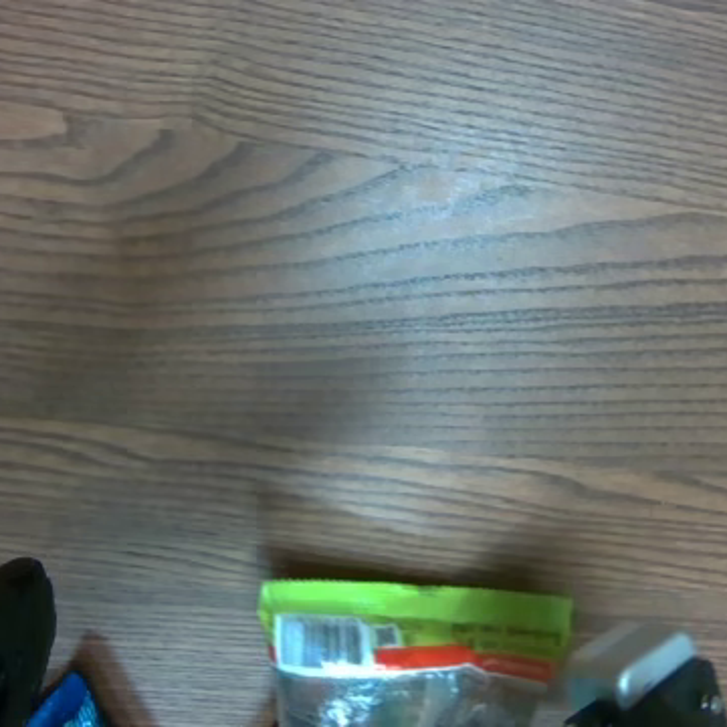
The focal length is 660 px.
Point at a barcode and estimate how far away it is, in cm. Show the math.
Pixel: (320, 643)
Edges: (275, 642), (368, 642)
Size in pixels = 368 − 275 = 93 px
Physical size ≈ 4.0 cm
Depth = focal length × physical size ÷ size in pixels = 660 × 4.0 ÷ 93 = 28.4 cm
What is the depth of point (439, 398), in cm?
28.5
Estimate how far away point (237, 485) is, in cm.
28.1
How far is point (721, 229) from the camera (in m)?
0.29
